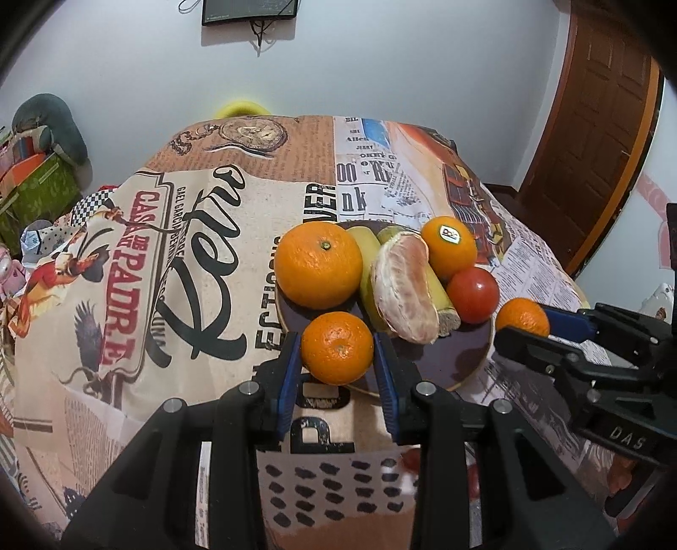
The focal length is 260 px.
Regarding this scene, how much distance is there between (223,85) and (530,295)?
1292 mm

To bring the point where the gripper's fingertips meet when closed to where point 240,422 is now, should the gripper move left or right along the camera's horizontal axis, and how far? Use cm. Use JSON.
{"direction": "left", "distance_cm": 2.8}

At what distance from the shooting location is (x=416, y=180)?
0.380 meters

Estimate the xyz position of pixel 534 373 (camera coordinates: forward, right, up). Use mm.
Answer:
(188, 191, -99)

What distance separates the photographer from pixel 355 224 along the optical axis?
10.87 inches

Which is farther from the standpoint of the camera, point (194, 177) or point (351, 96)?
point (351, 96)

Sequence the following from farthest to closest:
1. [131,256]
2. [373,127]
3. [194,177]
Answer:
1. [373,127]
2. [194,177]
3. [131,256]

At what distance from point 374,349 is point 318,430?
0.082 m

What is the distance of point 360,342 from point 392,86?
1403 millimetres

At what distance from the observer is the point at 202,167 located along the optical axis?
0.328m

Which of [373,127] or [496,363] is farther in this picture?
[373,127]

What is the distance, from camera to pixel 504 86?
111.9 cm

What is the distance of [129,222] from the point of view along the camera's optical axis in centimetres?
24.0

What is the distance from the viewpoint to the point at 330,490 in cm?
11.9

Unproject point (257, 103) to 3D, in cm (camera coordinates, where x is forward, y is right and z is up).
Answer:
(97.8, -37.6, 78.2)

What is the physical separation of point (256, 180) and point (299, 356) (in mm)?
304

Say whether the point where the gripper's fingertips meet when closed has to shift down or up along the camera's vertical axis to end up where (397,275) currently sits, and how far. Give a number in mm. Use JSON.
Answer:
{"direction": "up", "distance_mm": 33}

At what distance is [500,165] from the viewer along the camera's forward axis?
1.641 m

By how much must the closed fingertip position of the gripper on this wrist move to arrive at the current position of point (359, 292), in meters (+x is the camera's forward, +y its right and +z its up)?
(0.080, 0.017, 0.018)

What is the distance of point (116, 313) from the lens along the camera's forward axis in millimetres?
164

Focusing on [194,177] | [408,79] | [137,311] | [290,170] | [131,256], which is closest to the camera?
[137,311]

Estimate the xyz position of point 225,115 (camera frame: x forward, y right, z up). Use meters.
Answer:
(0.941, -0.516, 0.712)

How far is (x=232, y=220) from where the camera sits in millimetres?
278

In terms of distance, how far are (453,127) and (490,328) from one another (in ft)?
5.203

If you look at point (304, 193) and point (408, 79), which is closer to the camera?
point (304, 193)

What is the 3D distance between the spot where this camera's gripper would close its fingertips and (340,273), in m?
0.059

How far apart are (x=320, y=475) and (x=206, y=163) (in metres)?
0.402
